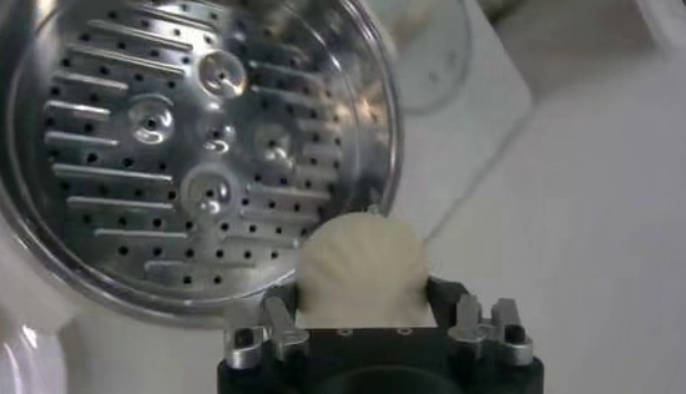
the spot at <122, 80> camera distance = 33 centimeters.
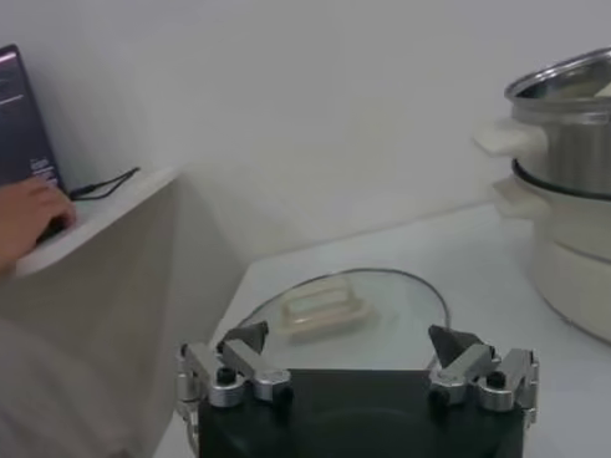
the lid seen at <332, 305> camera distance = 47 centimeters.
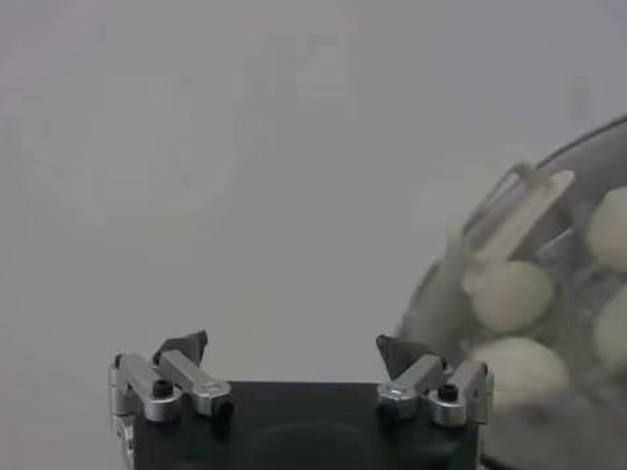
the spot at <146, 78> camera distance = 59 centimeters.
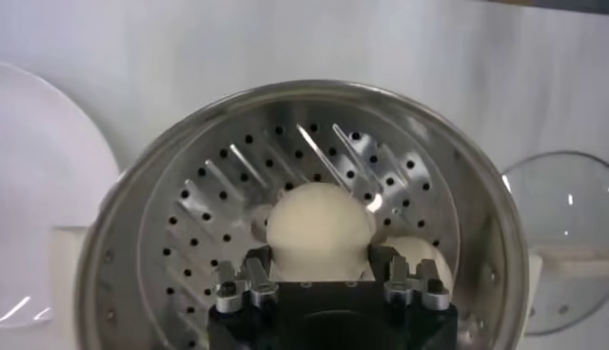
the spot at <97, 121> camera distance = 37 centimeters.
